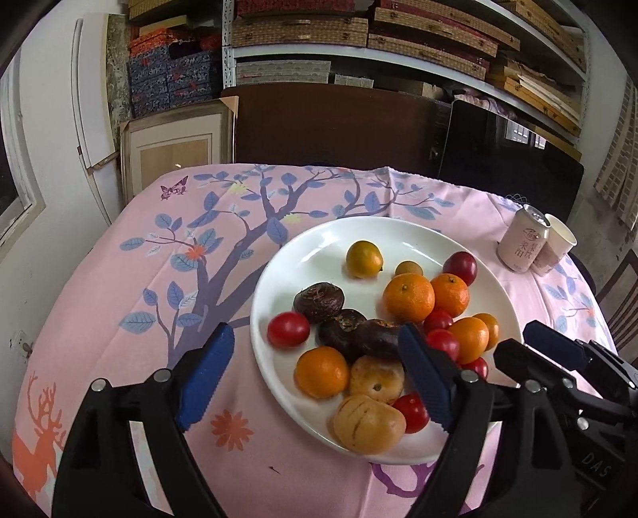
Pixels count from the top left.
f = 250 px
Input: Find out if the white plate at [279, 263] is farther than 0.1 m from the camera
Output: Yep
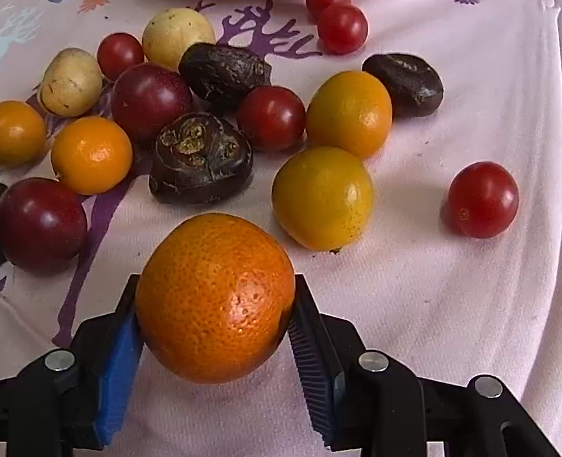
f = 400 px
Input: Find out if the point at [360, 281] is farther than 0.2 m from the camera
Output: Nope
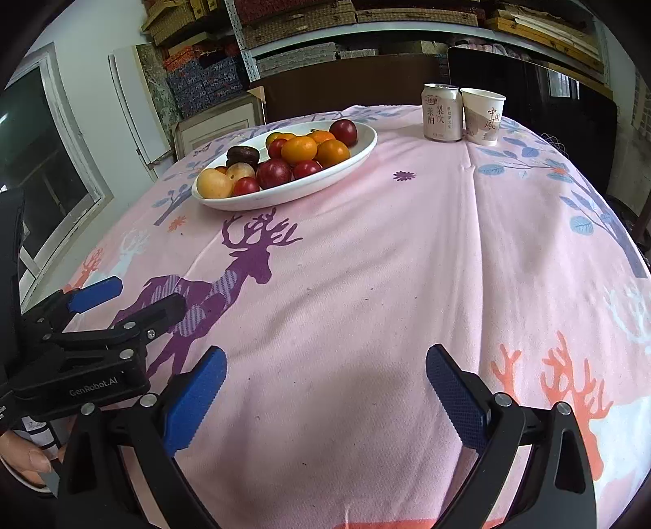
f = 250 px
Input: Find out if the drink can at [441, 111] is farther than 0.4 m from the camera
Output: Nope
